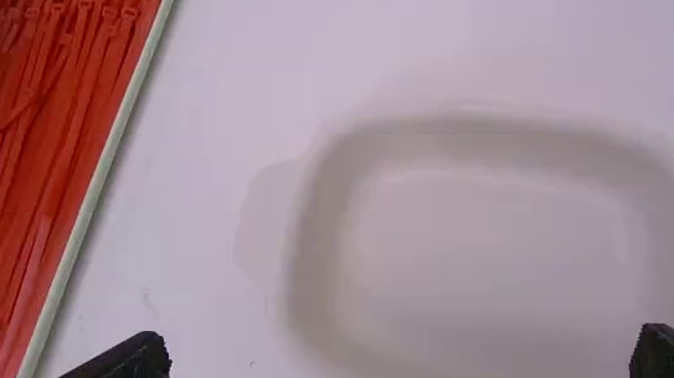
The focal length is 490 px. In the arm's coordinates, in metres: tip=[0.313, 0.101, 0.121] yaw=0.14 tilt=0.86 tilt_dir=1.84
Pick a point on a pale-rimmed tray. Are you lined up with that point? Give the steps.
Pale-rimmed tray: pixel (116, 139)
Where the gripper would land, going straight down: (449, 370)
Error right in the image: about -0.206 m
Error up in the image: about 0.138 m
Image right, in the arm's axes = (cos(yaw), sin(yaw)) = (cos(0.14), sin(0.14)) = (0.990, 0.140)
Image up, in the arm's axes = (-sin(yaw), cos(yaw)) = (-0.140, 0.990)
Move = error right * image right + error up * image up = -0.206 * (0.990, 0.140) + 0.138 * (-0.140, 0.990) = (-0.223, 0.108) m
Goal = tip + move = (0.313, 0.101) + (-0.223, 0.108) = (0.090, 0.209) m
Distance to move = sqrt((-0.223)^2 + 0.108^2) = 0.248 m
Lined up (within 0.02 m)? 0.248 >= 0.02, so no
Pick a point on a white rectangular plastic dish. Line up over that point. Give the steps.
White rectangular plastic dish: pixel (495, 248)
Where the gripper would land, going straight down: (449, 370)
Error right in the image: about 0.026 m
Error up in the image: about 0.059 m
Image right, in the arm's axes = (cos(yaw), sin(yaw)) = (cos(0.14), sin(0.14)) = (0.990, 0.140)
Image up, in the arm's axes = (-sin(yaw), cos(yaw)) = (-0.140, 0.990)
Move = error right * image right + error up * image up = 0.026 * (0.990, 0.140) + 0.059 * (-0.140, 0.990) = (0.017, 0.062) m
Goal = tip + move = (0.313, 0.101) + (0.017, 0.062) = (0.330, 0.163) m
Distance to move = sqrt(0.017^2 + 0.062^2) = 0.064 m
Lined up before the move (within 0.02 m)? 0.064 >= 0.02, so no
